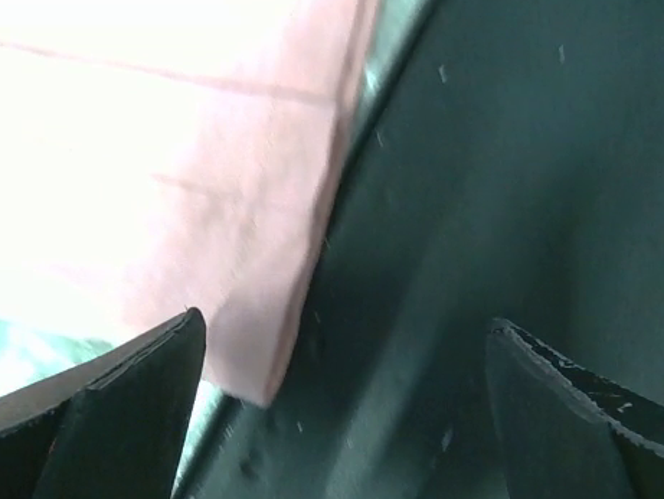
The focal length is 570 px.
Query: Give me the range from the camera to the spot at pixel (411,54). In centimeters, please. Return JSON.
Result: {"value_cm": 17.7}
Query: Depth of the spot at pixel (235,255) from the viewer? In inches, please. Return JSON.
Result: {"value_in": 7.2}
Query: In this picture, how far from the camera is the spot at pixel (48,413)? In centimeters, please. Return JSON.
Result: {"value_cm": 8.3}
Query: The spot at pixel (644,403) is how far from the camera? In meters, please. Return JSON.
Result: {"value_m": 0.087}
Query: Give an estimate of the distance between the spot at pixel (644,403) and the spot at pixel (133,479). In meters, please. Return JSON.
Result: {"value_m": 0.092}
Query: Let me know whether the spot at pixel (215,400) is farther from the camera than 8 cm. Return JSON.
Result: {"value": true}
